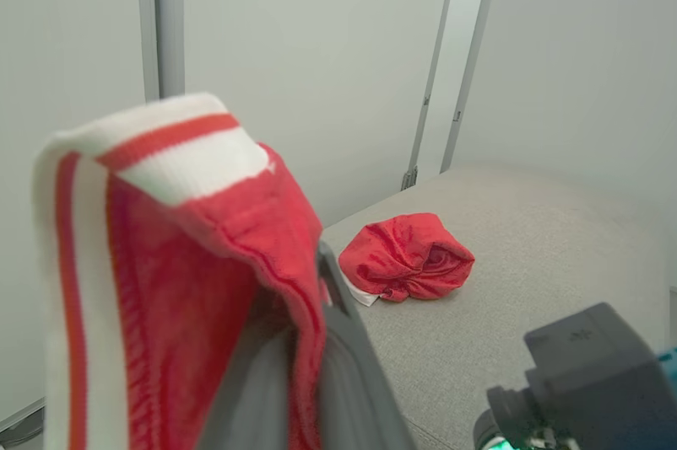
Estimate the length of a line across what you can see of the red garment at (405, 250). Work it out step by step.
Real size ≈ 10.5 cm
Edges: (403, 215), (409, 295)
Apparent size = √((409 − 403)² + (295 − 215)²) = 80 px
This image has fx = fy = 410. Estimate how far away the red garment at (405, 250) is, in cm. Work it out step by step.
Distance from the camera = focal length × real size ÷ apparent size = 410 × 10.5 ÷ 80 = 53.8 cm
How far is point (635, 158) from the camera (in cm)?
119.6
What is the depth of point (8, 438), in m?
0.685
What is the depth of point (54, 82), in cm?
54.6
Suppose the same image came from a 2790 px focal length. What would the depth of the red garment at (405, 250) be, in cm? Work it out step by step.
Distance from the camera = focal length × real size ÷ apparent size = 2790 × 10.5 ÷ 80 = 366.2 cm
